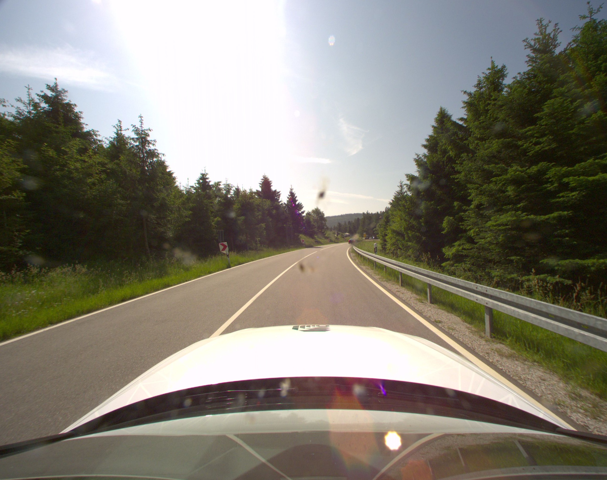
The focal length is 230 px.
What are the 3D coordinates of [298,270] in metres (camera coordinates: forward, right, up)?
(11.24, -0.45, -1.55)

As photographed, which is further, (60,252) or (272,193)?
(272,193)

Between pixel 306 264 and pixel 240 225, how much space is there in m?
18.5

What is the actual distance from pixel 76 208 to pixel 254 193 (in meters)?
36.0

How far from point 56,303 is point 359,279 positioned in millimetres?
8744

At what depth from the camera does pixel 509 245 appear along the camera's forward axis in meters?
8.19

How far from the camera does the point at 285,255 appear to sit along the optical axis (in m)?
22.7

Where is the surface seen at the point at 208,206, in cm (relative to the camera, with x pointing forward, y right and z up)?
(2366, -1038, 327)

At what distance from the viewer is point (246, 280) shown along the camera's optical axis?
8.71 meters

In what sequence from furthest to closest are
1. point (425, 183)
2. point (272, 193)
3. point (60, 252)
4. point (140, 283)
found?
point (272, 193) → point (425, 183) → point (60, 252) → point (140, 283)

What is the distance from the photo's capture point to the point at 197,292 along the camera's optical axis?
7042mm

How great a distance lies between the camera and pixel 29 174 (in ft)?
40.2

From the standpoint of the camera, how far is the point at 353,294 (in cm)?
624

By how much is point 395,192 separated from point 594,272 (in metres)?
27.8

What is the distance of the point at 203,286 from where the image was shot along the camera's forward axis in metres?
8.01

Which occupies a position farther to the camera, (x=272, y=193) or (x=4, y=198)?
(x=272, y=193)

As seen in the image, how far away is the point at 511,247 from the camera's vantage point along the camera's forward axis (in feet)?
27.7

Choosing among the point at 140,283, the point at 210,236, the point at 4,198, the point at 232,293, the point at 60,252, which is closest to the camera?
the point at 232,293

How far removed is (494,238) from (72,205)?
20246mm

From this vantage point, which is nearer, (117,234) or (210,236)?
(117,234)

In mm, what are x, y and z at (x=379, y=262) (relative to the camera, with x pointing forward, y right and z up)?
(10106, 3199, -1028)

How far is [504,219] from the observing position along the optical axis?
7668mm

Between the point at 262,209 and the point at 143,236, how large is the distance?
76.1 feet
